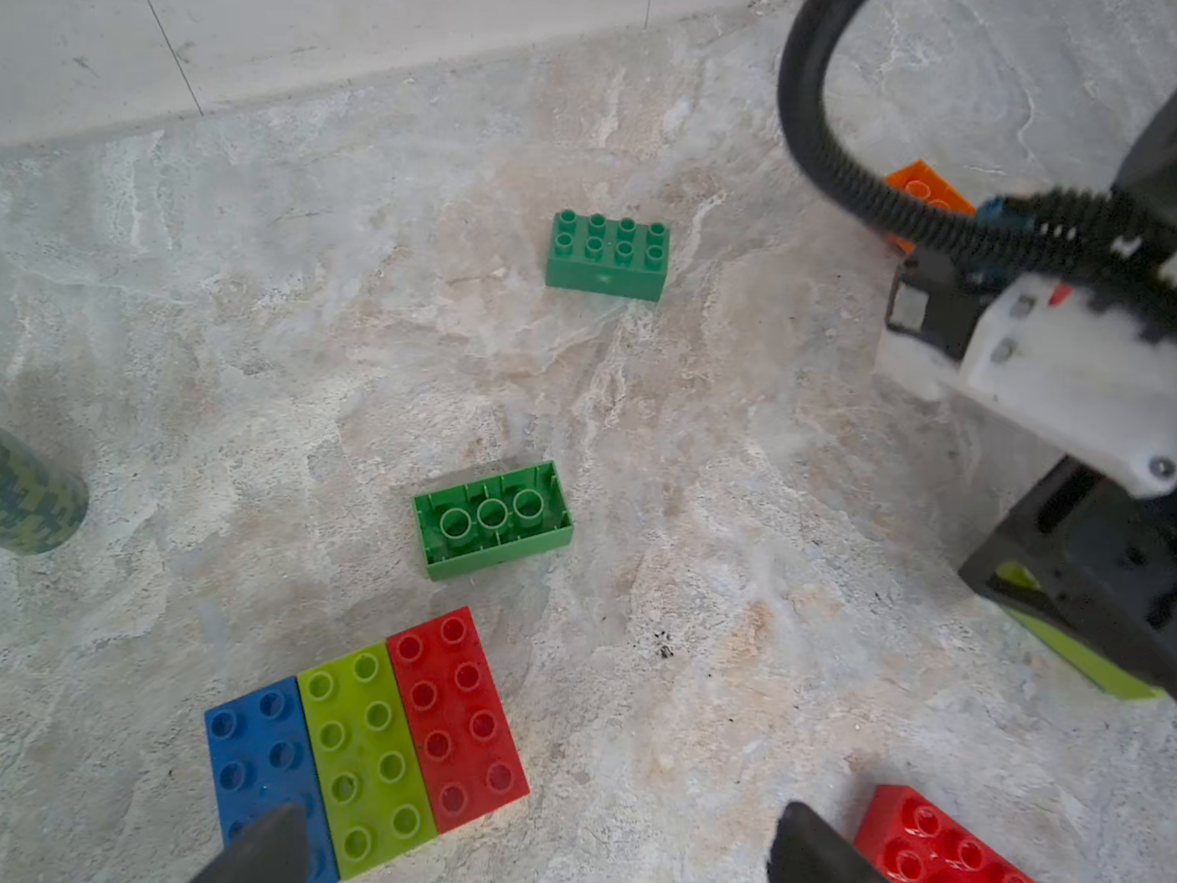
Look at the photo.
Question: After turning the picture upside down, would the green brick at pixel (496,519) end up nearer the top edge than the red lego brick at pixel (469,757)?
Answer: no

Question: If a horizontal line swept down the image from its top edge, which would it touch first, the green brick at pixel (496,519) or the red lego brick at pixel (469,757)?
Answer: the green brick

